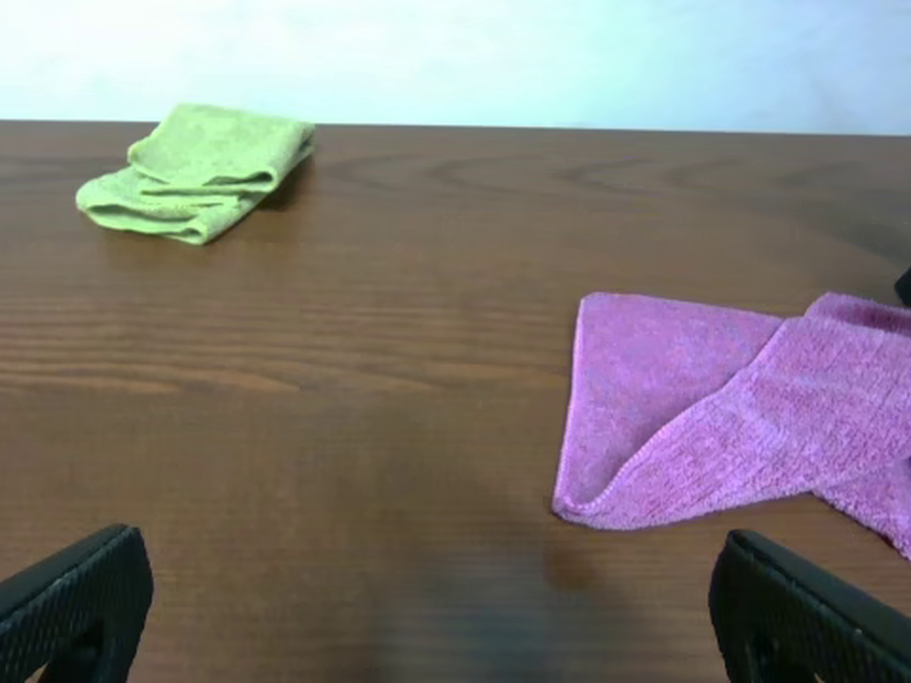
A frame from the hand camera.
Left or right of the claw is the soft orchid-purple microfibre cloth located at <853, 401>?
Relative to the end effector, the soft orchid-purple microfibre cloth located at <853, 401> falls on the right.
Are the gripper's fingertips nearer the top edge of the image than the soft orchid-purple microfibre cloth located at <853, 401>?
No.
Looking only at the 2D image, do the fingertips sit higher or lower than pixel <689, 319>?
The fingertips are lower in the 2D image.
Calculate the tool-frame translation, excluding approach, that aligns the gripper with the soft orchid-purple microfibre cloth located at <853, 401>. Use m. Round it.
To line the gripper up with the soft orchid-purple microfibre cloth located at <853, 401> in its own frame, it should move 0.24 m to the right and 0.11 m down.
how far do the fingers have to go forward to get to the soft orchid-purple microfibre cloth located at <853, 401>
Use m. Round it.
To be level with the soft orchid-purple microfibre cloth located at <853, 401>, the gripper must still advance 0.22 m.
